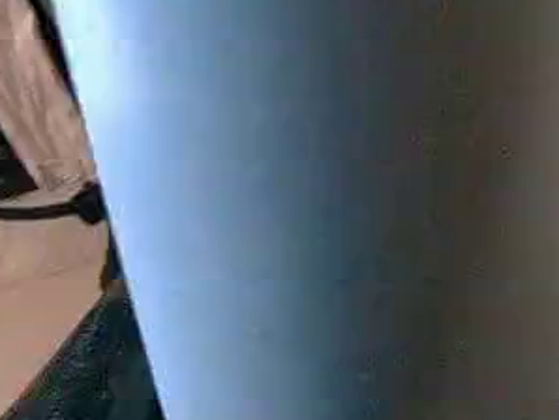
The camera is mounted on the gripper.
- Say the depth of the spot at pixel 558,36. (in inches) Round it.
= 2
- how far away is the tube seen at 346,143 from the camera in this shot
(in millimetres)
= 45
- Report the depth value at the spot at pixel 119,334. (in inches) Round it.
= 3
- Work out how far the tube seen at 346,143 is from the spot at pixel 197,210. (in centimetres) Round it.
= 1
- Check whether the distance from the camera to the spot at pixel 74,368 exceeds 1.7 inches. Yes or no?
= Yes
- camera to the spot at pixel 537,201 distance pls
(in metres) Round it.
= 0.05
